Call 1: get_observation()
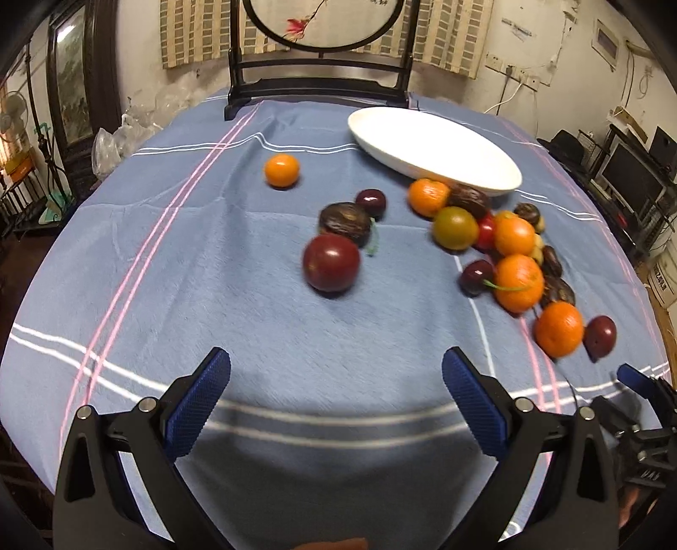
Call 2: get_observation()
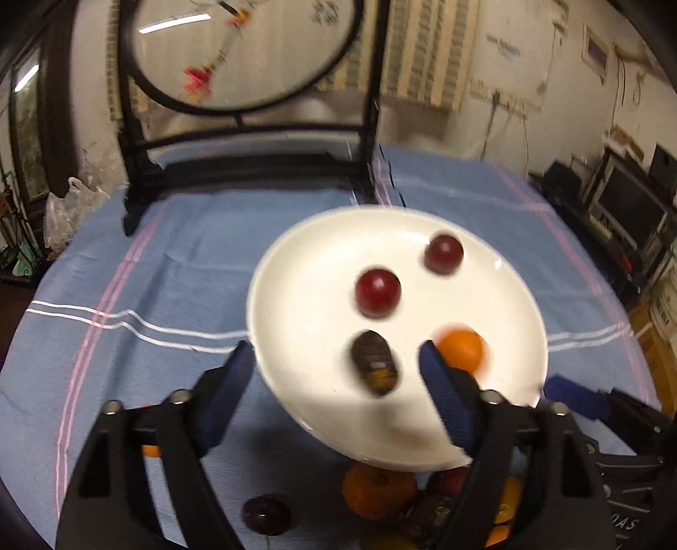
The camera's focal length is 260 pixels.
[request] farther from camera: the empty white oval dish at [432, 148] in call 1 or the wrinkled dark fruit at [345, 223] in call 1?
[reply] the empty white oval dish
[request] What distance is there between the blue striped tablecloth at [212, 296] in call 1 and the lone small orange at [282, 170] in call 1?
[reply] ~141 millimeters
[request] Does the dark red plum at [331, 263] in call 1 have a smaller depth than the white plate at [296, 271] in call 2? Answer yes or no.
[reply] yes
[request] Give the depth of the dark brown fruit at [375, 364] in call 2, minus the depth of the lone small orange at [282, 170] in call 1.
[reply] -79 millimeters
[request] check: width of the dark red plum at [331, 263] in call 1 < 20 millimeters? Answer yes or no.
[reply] no
